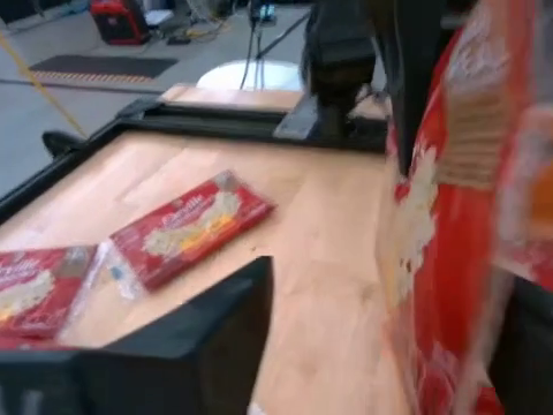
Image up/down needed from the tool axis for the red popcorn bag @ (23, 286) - Down
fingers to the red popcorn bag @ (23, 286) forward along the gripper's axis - 0.218 m
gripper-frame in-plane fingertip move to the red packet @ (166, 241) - 0.187 m to the left, 0.109 m down
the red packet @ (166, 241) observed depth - 0.394 m
